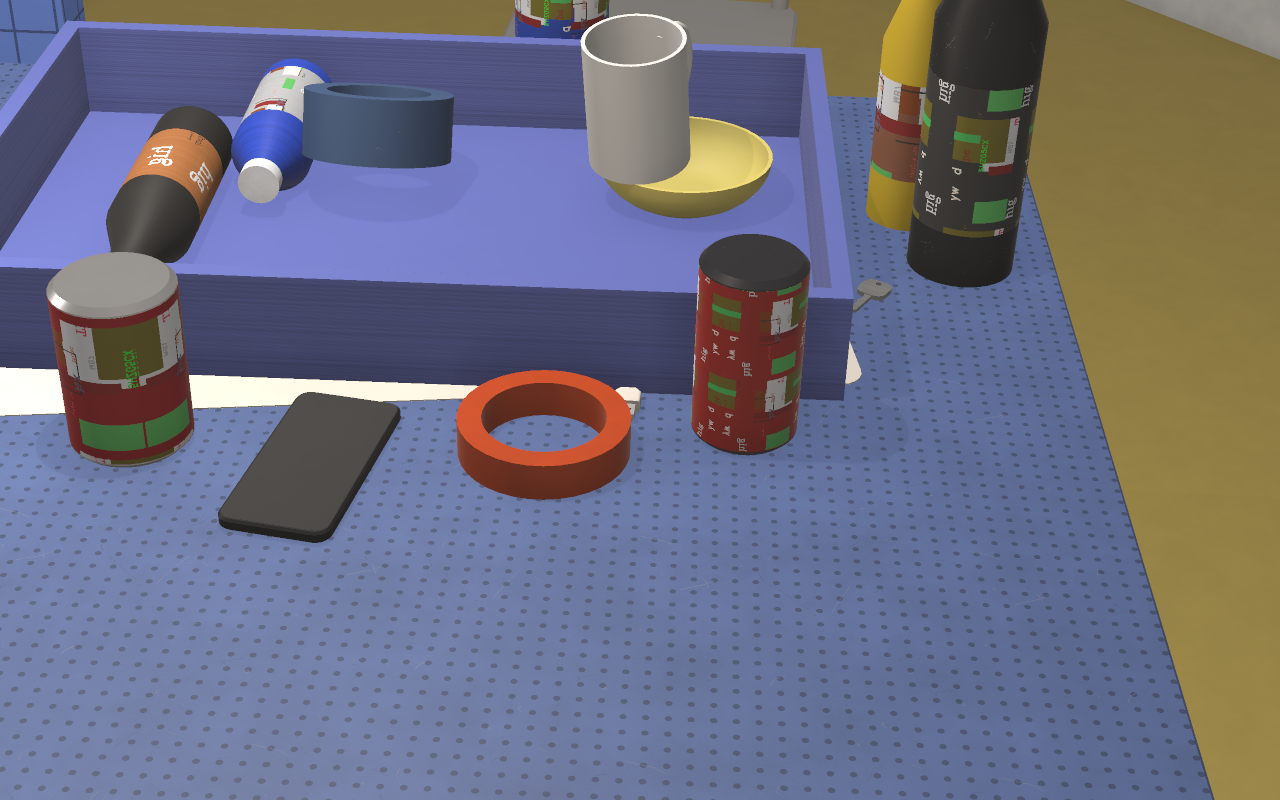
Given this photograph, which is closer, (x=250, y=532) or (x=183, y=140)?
(x=250, y=532)

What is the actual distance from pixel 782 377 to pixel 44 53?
2.236ft

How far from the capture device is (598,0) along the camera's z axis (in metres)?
1.537

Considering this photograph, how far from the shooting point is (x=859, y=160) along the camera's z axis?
153.6cm

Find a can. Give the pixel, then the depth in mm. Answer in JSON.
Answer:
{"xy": [749, 343], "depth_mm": 1135}

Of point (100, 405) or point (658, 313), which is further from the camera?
point (658, 313)

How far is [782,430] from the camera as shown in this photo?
46.36 inches

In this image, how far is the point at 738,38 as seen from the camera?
2925 millimetres

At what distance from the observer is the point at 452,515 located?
1.122 m

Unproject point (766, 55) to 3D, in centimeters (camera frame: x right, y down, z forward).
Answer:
(10.0, -27.1, 152.4)

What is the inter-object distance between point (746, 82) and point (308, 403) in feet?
1.679

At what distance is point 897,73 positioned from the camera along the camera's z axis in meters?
1.377

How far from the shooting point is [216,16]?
4150 mm

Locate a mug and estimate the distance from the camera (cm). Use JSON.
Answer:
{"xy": [637, 97], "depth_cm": 135.0}

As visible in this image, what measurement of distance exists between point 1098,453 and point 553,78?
571 millimetres

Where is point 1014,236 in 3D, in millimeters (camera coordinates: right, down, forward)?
(265, -115, 1366)

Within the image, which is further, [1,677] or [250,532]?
[250,532]

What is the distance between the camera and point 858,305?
133.5 centimetres

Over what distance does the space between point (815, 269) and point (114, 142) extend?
1.883 ft
